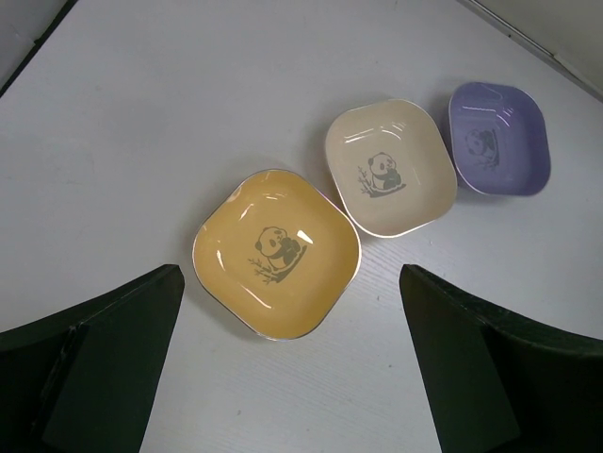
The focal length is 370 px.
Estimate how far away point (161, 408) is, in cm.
32.7
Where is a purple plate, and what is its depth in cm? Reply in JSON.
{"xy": [499, 145], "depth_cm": 47.1}
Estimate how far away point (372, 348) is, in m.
0.387
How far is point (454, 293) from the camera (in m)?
0.108
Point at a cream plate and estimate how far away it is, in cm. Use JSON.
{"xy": [392, 170], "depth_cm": 42.2}
